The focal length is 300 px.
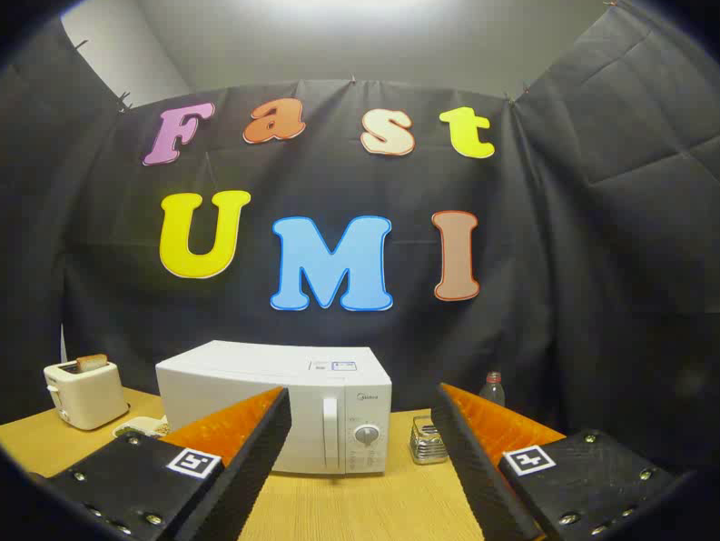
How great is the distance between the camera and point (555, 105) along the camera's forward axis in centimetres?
66.6

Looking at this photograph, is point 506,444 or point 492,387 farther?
point 492,387

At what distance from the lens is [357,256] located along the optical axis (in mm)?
849

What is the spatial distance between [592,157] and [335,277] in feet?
2.730

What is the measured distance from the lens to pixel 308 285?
0.837 m

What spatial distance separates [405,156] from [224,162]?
610mm

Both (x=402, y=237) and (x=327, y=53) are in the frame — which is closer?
(x=402, y=237)

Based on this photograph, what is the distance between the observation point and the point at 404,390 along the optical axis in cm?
79.2

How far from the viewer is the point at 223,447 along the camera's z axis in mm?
80

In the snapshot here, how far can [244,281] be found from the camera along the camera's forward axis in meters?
0.829

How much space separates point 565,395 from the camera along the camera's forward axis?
580 millimetres

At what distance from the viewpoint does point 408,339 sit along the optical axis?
2.683 feet

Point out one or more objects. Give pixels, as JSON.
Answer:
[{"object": "wooden table", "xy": [356, 515]}]

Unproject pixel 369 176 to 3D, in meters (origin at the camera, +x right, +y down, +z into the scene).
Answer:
(0.028, -0.333, 0.883)

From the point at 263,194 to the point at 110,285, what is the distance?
0.655 meters

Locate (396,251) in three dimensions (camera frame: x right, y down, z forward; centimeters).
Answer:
(10.5, -6.3, 85.2)

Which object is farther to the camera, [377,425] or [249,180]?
[249,180]

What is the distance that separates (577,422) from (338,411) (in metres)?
0.630
